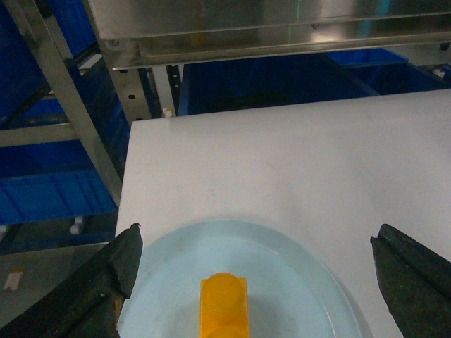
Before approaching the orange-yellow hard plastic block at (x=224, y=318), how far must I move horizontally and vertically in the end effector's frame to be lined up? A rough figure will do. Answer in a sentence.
Go 1 centimetre left and 9 centimetres down.
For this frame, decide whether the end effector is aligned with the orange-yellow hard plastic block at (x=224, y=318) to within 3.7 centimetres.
No
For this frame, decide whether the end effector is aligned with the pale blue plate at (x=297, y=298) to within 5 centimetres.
No
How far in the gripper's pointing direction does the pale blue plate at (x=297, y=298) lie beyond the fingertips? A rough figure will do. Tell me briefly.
6 centimetres in the pointing direction.
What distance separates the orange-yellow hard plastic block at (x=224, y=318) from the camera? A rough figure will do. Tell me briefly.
Estimated at 17 centimetres.
